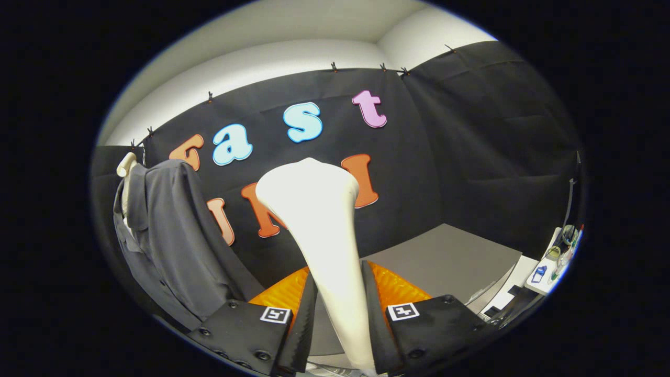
<question>What's the distance from my viewpoint to the spot at pixel (412, 124), in millimeters? Number only.</question>
<answer>1081</answer>
<question>how far is the spot at pixel (386, 239) from the spot at pixel (316, 71) in real life
Measure in millimeters. Number only.</question>
<answer>1395</answer>
<question>Is it the spot at pixel (249, 162) or the spot at pixel (363, 234) that's closer to the camera?</question>
<answer>spot at pixel (249, 162)</answer>
<question>Give me the direct distance from the spot at pixel (412, 124) to the spot at pixel (249, 162). Measure in millimeters. Number only.</question>
<answer>1122</answer>
